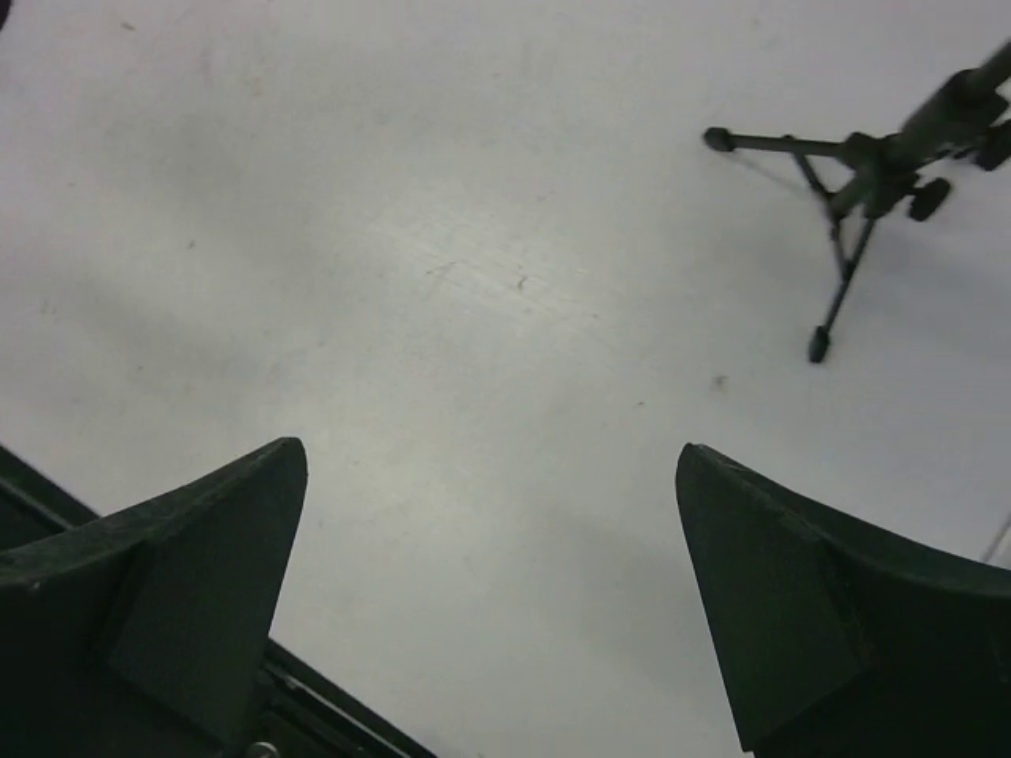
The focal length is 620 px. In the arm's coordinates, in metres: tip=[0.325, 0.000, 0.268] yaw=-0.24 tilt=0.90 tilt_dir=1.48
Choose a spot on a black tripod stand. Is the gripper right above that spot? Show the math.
Black tripod stand: pixel (953, 125)
Going straight down, the gripper lands at: (567, 412)
Gap right in the image ≈ 0.155 m
Gap up in the image ≈ 0.116 m
Image right, in the arm's axes = (cos(yaw), sin(yaw)) = (cos(-0.24), sin(-0.24)) = (0.971, -0.238)
Image up, in the arm's axes = (-sin(yaw), cos(yaw)) = (0.238, 0.971)
Move = gap right × image right + gap up × image up = 0.155 × (0.971, -0.238) + 0.116 × (0.238, 0.971) = (0.178, 0.076) m
Target = tip + move = (0.325, 0.000) + (0.178, 0.076) = (0.503, 0.076) m
Length of the move = √(0.178² + 0.076²) = 0.194 m
Lined up (within 0.02 m)? 0.194 ≥ 0.02, so no
